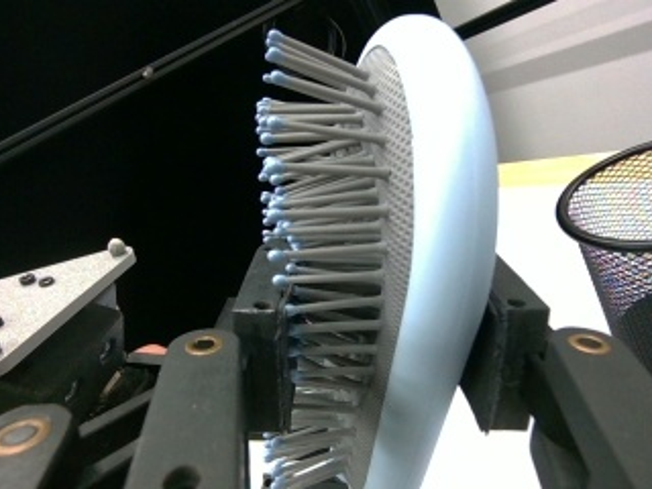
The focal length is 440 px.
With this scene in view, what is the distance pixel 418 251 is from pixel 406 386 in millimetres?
23

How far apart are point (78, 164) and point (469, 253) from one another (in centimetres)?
124.9

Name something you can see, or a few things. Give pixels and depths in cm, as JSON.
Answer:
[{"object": "hairbrush", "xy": [437, 204], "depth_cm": 6.9}]

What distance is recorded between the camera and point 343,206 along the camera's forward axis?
3.35 inches

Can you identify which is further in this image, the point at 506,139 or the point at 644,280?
the point at 506,139

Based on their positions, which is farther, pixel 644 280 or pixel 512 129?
pixel 512 129

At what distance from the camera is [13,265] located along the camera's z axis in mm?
1084

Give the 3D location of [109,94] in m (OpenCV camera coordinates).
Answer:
(-0.544, -0.377, 1.116)

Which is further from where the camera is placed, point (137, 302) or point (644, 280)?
point (137, 302)

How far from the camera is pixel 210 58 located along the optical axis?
1282 mm

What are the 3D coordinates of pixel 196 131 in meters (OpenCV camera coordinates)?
(-0.373, -0.328, 1.286)

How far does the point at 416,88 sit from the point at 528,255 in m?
0.322

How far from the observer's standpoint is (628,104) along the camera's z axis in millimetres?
1260

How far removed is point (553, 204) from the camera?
40.1 cm

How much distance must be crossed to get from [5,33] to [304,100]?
31.88 inches

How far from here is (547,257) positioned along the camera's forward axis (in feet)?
1.122

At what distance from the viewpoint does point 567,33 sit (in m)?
1.276

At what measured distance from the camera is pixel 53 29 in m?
1.069
